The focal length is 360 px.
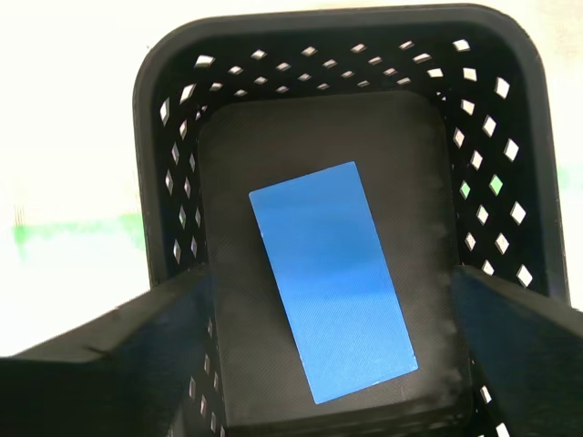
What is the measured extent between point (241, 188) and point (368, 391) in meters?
0.12

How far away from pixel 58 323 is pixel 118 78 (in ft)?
0.38

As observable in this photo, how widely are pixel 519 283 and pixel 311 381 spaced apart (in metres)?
0.09

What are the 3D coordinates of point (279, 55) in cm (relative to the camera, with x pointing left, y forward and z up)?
(0.8, 13.2, 6.2)

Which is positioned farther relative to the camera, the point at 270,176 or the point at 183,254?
the point at 270,176

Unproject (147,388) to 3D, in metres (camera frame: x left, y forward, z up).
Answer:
(0.030, 0.069, -0.033)

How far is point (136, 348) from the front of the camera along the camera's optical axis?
0.07m

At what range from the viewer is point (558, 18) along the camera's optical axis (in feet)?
0.60

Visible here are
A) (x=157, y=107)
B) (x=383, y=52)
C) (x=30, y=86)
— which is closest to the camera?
(x=157, y=107)

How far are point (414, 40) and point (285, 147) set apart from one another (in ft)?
0.23

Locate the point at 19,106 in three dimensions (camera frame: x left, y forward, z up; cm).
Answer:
(12.7, 16.0, 5.3)

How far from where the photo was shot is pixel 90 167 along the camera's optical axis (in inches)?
6.44

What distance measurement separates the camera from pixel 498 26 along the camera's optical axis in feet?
0.40

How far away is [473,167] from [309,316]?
0.327 ft

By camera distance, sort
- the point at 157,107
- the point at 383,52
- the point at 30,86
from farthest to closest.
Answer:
the point at 30,86
the point at 383,52
the point at 157,107

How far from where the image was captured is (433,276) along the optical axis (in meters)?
0.18

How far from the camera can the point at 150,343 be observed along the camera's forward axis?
70 mm

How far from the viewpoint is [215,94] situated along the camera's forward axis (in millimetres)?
153

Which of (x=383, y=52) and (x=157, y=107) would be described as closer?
(x=157, y=107)

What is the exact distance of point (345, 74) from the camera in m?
0.16

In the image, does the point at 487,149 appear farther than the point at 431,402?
No

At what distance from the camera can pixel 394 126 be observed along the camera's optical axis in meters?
0.17

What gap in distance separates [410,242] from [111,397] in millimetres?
146
